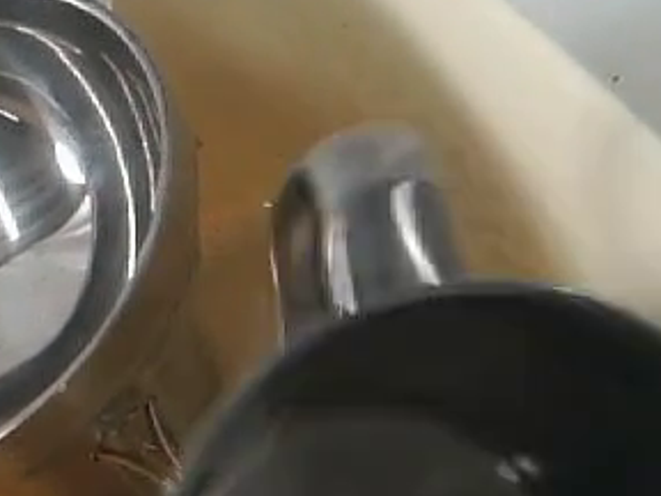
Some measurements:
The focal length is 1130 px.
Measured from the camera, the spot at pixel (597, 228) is 21.8 cm away.
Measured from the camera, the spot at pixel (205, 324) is 34.5 cm away.
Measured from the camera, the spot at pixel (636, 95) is 37.0 cm away.
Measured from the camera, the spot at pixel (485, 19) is 21.9 cm away.
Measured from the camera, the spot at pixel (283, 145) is 34.0 cm away.
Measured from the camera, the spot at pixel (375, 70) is 28.2 cm away.
